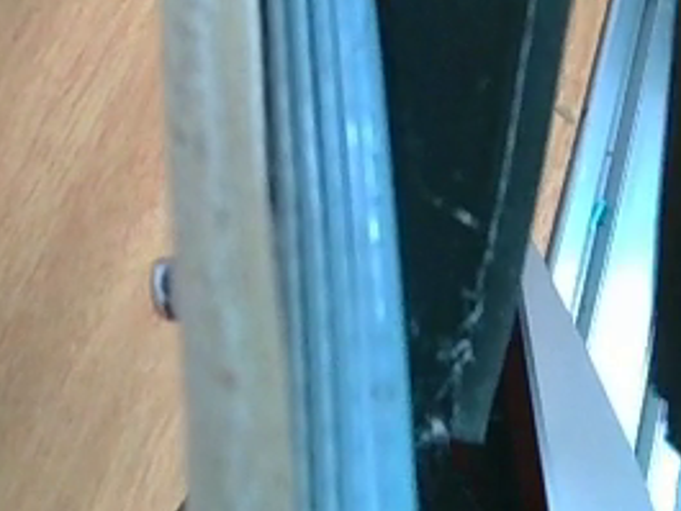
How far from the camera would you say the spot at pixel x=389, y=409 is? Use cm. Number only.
5.6
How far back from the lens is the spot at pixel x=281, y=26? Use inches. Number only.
2.2
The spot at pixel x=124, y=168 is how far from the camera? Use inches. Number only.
13.2
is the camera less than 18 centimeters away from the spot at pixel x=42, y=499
No.
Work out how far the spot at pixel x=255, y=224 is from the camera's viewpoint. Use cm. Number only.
5.4
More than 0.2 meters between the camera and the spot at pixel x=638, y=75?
Yes.
